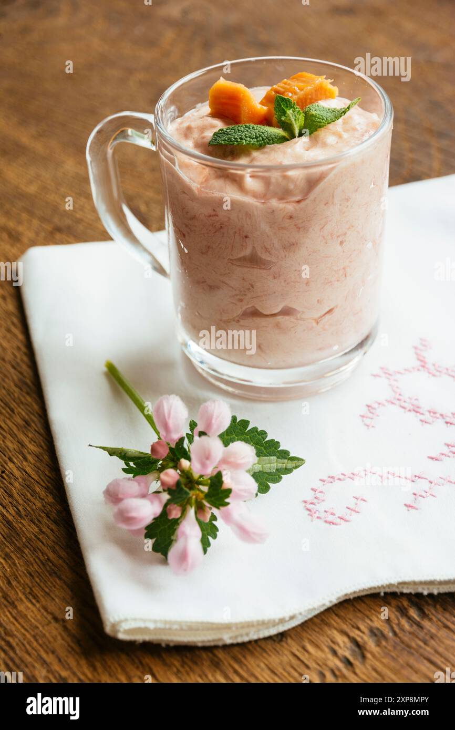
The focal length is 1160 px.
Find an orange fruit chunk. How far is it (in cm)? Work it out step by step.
Pixel: (299, 92)
Edge pixels: (260, 104), (330, 82)
Size in pixels = √((330 − 260)² + (104 − 82)²) = 73 px
True size ≈ 2.4 cm
Distance from the camera = focal length × true size ÷ size in pixels = 1160 × 2.4 ÷ 73 = 38.1 cm
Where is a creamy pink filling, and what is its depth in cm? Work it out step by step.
Pixel: (280, 239)
Edge pixels: (260, 90), (277, 366)
Size in pixels = √((277 − 260)² + (366 − 90)²) = 277 px
True size ≈ 9.0 cm
Distance from the camera = focal length × true size ÷ size in pixels = 1160 × 9.0 ÷ 277 = 37.7 cm
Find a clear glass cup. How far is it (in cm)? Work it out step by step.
Pixel: (259, 238)
Edge pixels: (186, 77), (329, 387)
Size in pixels = √((329 − 186)² + (387 − 77)²) = 341 px
True size ≈ 11.4 cm
Distance from the camera = focal length × true size ÷ size in pixels = 1160 × 11.4 ÷ 341 = 38.8 cm
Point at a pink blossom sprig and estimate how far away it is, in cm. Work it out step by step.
Pixel: (194, 478)
Edge pixels: (113, 512), (277, 441)
Size in pixels = √((277 − 113)² + (512 − 441)²) = 179 px
True size ≈ 5.4 cm
Distance from the camera = focal length × true size ÷ size in pixels = 1160 × 5.4 ÷ 179 = 35.0 cm
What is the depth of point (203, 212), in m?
0.372
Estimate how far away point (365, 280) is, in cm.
39.7
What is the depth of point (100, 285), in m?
0.465
